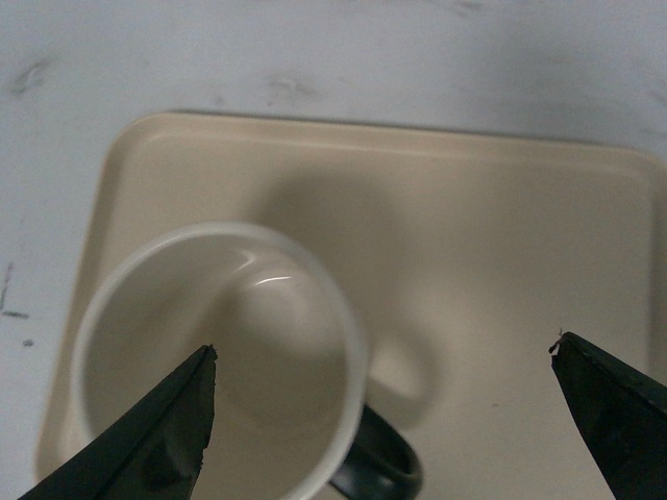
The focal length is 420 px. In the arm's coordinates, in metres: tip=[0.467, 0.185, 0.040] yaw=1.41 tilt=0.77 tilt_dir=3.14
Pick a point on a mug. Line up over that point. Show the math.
Mug: at (235, 286)
Where the gripper would land: (381, 352)
Error right in the picture ~ -0.074 m
Error up in the picture ~ 0.031 m
Picture right, in the arm's axes = (cos(yaw), sin(yaw)) = (cos(1.41), sin(1.41)) = (0.160, 0.987)
Picture up, in the arm's axes = (-sin(yaw), cos(yaw)) = (-0.987, 0.160)
Move = error right * picture right + error up * picture up = -0.074 * (0.160, 0.987) + 0.031 * (-0.987, 0.160) = (-0.042, -0.068) m
Goal = tip + move = (0.467, 0.185) + (-0.042, -0.068) = (0.425, 0.117) m
Distance to move = sqrt((-0.042)**2 + (-0.068)**2) = 0.080 m
Lined up already (within 0.02 m)? 0.080 >= 0.02, so no
